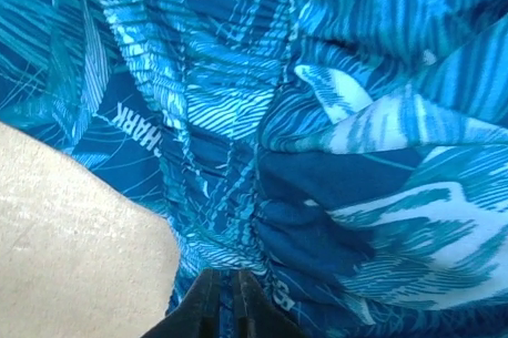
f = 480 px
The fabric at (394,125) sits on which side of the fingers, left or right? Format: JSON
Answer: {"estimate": "right"}
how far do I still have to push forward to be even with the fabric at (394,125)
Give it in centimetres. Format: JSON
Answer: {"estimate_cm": 0.9}
